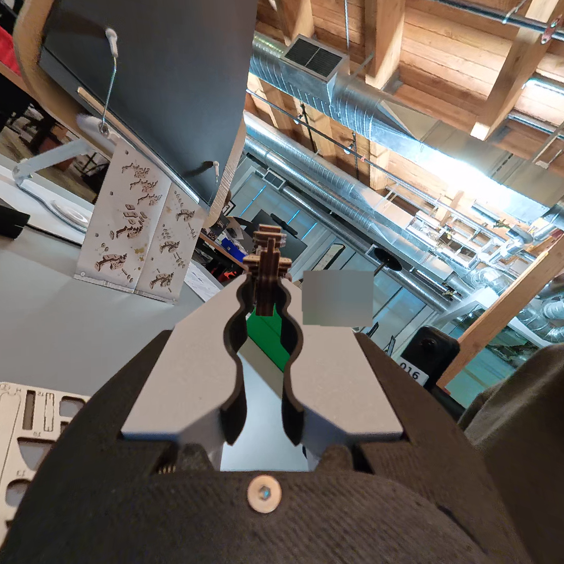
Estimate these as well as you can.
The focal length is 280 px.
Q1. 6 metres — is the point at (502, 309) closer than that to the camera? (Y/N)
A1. Y.

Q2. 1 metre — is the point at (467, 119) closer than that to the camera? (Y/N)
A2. N.

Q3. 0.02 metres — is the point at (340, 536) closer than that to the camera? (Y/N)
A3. N.

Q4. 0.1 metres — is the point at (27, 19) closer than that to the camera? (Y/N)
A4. N.

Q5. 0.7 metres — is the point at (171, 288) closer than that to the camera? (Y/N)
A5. Y.

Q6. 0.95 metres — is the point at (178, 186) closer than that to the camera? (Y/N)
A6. Y.

